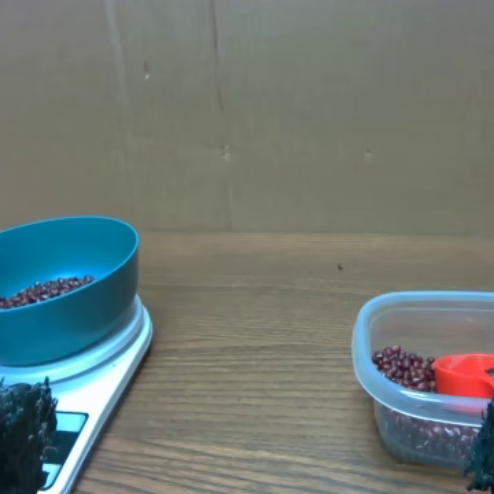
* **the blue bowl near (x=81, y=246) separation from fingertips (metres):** 0.39
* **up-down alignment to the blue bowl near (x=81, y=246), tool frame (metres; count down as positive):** 0.11
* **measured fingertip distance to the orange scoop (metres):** 0.22
